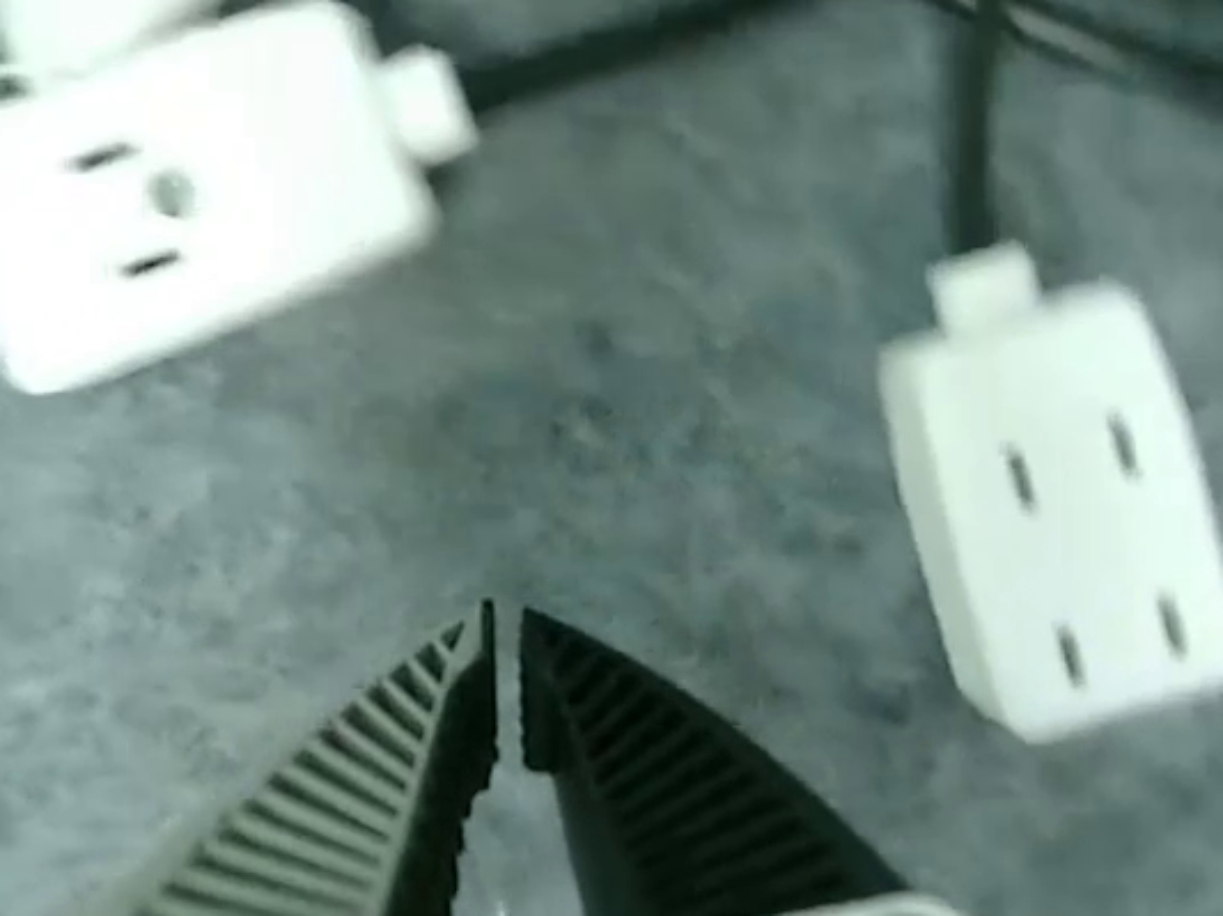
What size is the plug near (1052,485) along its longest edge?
around 57 millimetres
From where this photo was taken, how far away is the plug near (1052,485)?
around 119 millimetres
